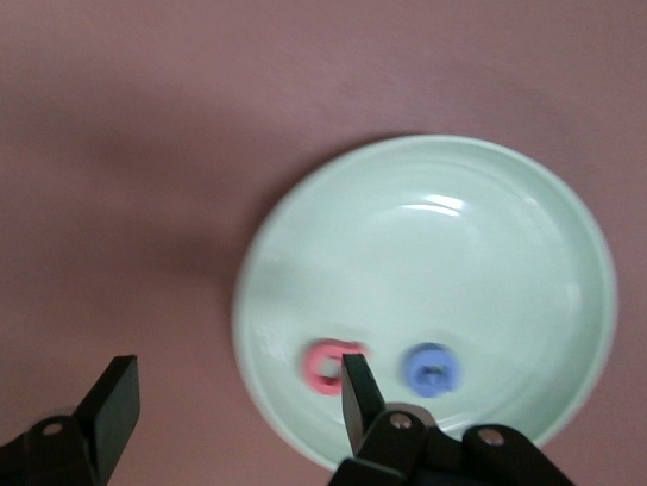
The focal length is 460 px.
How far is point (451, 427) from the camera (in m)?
0.271
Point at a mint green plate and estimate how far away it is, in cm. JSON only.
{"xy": [445, 240], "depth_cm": 25.4}
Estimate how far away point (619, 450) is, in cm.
28.3
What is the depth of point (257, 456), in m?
0.283
